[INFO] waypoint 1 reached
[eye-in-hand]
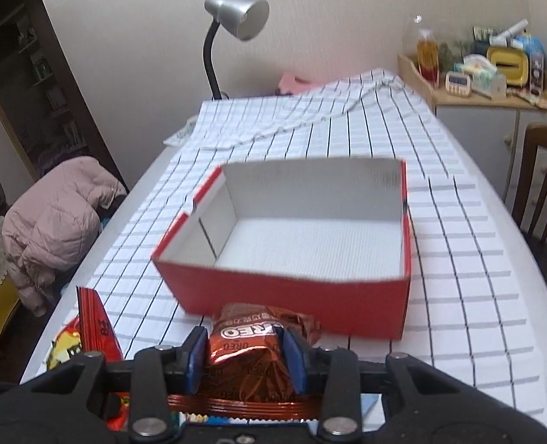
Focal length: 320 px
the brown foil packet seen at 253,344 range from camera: 12.9 centimeters
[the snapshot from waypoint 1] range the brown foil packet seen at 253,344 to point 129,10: 128.3 centimeters
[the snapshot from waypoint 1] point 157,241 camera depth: 56.3 centimeters
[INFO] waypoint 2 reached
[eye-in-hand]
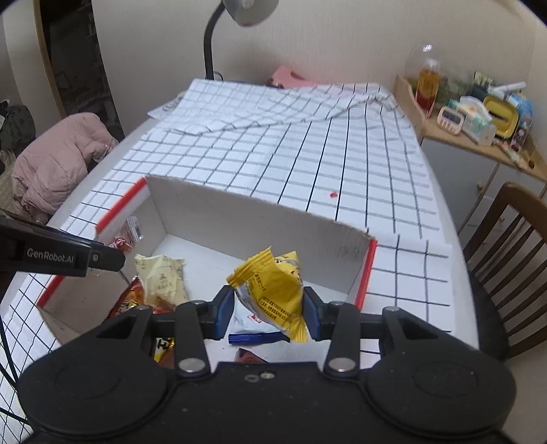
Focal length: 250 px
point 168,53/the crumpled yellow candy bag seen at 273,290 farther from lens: point 168,53
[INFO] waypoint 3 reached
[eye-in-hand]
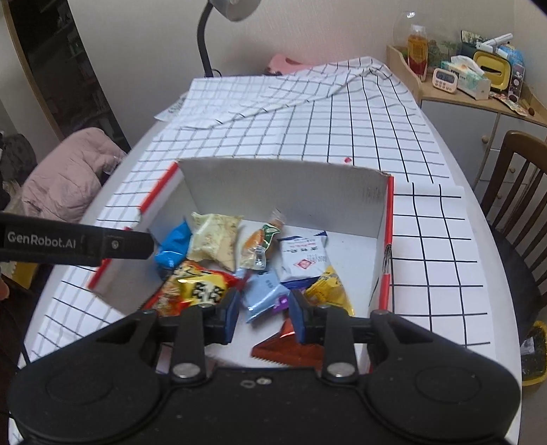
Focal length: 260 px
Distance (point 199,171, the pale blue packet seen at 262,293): 18.3 centimeters
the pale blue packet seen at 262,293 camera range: 28.0 centimeters
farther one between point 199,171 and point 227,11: point 227,11
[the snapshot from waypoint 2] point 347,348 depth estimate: 6.4 centimeters
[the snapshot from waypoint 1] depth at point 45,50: 203.1 centimeters
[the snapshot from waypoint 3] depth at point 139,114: 106.4 centimeters
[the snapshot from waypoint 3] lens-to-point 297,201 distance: 33.1 centimeters
